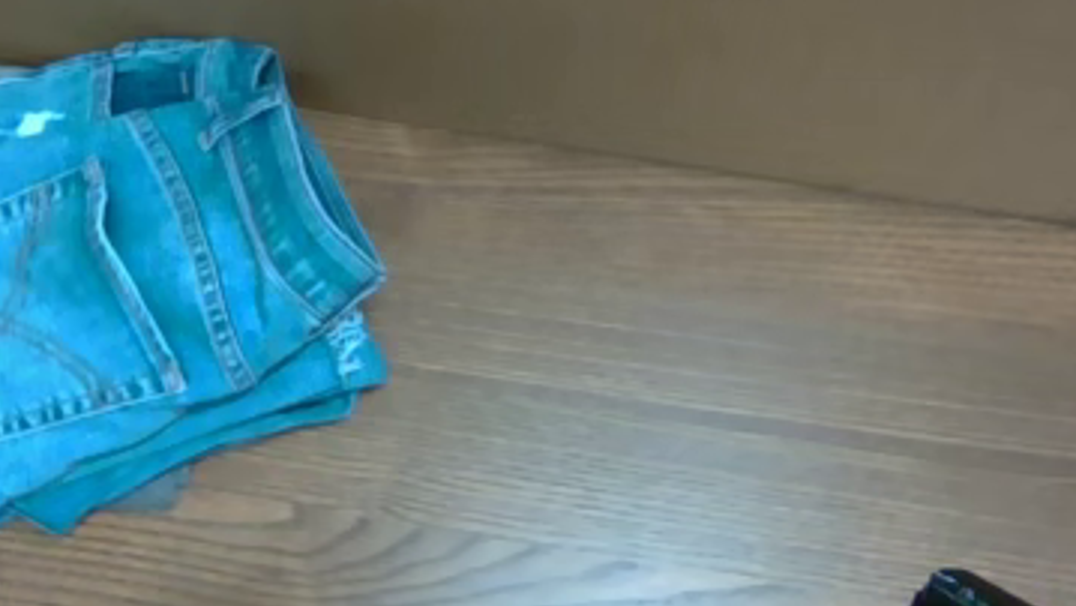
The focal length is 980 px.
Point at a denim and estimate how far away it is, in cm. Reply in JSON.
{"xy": [124, 262], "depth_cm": 48.9}
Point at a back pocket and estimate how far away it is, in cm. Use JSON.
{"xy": [10, 298], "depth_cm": 49.2}
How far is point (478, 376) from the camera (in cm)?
57.4
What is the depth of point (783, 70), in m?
0.534
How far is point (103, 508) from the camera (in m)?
0.525
